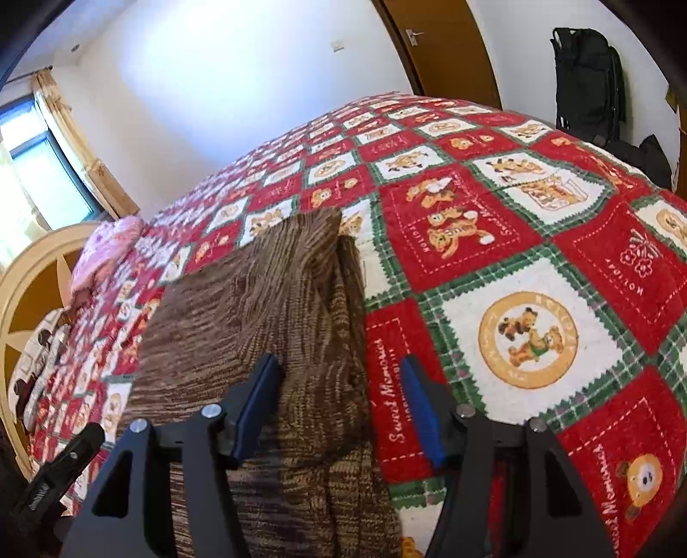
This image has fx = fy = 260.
In three-dimensional space, how far apart are the quilt at pixel x=507, y=241 and the spot at pixel x=543, y=309, in m? It may not be in the frame, in which case answer "unknown".
Answer:
Roughly 0.057 m
